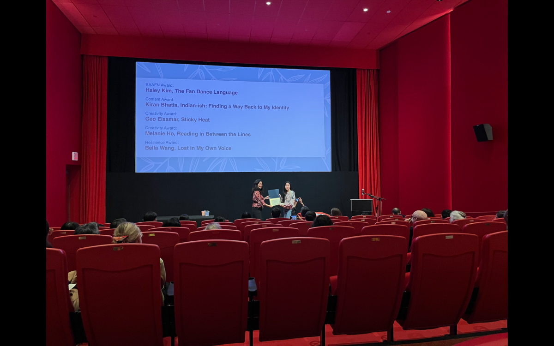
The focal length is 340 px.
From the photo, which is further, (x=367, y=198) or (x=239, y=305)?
(x=367, y=198)

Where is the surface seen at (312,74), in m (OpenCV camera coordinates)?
(1.04, -2.91, 10.02)

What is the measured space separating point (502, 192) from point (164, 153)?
793 cm

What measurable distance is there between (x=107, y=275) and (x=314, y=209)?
8513 mm

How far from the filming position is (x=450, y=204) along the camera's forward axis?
8211 mm

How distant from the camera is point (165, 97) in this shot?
9055 millimetres

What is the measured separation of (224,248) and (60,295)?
89 cm

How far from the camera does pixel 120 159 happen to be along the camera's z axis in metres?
9.23

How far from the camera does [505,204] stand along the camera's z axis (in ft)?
22.5

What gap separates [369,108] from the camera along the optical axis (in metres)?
10.5

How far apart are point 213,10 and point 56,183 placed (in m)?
5.34

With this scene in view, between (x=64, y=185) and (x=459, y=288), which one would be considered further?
(x=64, y=185)

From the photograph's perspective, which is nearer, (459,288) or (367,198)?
(459,288)

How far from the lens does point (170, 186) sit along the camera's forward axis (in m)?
9.29

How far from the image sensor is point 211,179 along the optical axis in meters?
9.45

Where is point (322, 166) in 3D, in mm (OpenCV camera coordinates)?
(1367, -199, 10102)

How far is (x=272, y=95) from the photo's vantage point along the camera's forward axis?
9.70 meters

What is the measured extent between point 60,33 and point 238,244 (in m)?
8.35

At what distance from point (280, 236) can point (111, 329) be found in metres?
1.37

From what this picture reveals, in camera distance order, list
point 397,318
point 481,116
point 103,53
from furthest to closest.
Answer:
point 103,53, point 481,116, point 397,318

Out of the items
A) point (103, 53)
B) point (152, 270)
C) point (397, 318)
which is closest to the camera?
point (152, 270)

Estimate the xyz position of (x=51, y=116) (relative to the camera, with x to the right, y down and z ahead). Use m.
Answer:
(-4.93, -1.25, 7.45)

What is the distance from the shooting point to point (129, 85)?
925 cm
